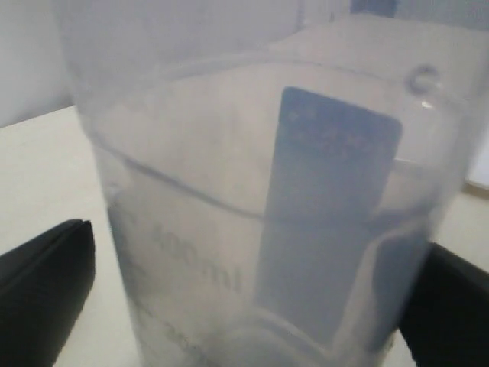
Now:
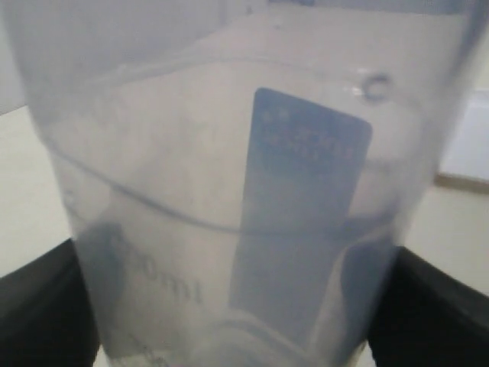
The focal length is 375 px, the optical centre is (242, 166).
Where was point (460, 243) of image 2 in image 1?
out of view
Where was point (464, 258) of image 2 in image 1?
out of view
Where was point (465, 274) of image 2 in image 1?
out of view
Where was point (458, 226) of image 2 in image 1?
out of view
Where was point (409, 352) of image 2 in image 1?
on the gripper
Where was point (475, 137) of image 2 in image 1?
out of view
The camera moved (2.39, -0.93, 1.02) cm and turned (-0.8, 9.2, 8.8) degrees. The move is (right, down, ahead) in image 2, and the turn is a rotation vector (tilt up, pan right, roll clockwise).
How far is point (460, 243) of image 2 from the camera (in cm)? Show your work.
Match in image 1: out of view, so can't triangulate
Estimated depth: about 21.4 cm
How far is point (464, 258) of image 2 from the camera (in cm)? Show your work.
Match in image 1: out of view, so can't triangulate
Estimated depth: about 20.5 cm
